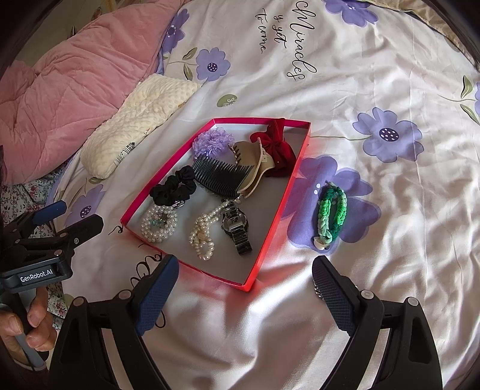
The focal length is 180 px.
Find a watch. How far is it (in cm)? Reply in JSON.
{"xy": [234, 221], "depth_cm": 20.8}
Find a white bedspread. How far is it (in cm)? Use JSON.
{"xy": [367, 75], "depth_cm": 28.4}
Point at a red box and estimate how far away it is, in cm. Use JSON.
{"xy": [264, 207], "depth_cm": 22.6}
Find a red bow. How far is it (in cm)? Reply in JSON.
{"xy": [274, 144], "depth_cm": 27.5}
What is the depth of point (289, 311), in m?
0.15
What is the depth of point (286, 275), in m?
0.17
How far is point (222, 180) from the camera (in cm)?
24.5
